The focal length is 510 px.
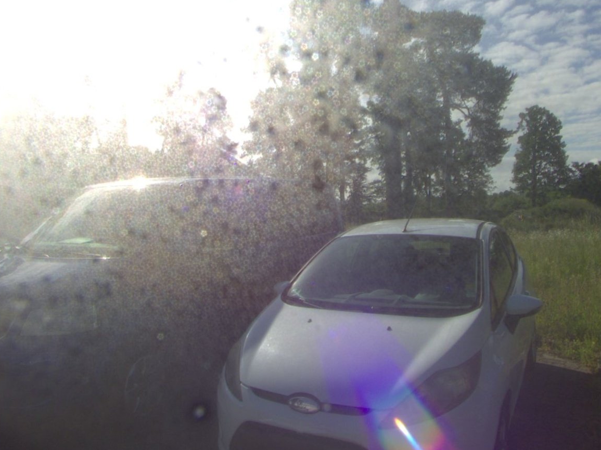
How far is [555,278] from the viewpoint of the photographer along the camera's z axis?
9.56m

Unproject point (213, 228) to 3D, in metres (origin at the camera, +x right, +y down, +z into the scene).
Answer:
(-0.86, 0.03, 5.00)

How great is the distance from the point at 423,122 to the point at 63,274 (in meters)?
50.0

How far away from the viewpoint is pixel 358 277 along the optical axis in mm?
4945

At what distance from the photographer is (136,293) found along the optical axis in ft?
12.1

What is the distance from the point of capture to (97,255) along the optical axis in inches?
148

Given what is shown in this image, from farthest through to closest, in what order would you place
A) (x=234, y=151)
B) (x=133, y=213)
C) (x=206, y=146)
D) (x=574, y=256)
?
(x=206, y=146) > (x=234, y=151) > (x=574, y=256) > (x=133, y=213)

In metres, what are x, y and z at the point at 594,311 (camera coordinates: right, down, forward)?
(3.38, 0.96, 6.05)

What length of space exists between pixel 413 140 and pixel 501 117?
35.3ft

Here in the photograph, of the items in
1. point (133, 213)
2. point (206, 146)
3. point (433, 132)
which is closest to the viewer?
point (133, 213)

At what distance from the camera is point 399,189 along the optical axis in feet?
52.9

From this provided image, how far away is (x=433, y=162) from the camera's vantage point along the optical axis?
2090 inches

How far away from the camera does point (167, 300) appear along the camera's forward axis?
12.9ft

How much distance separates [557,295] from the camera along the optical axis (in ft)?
25.6

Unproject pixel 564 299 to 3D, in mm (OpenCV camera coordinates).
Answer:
(3667, 995, 7305)

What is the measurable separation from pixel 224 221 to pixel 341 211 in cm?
198

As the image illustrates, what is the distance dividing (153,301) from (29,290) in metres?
0.85

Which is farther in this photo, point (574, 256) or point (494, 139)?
point (494, 139)

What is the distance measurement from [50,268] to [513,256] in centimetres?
370

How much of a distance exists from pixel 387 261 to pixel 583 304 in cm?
330

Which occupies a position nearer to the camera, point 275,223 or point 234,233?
point 234,233

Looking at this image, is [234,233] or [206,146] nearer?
[234,233]

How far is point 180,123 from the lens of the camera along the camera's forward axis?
63461mm
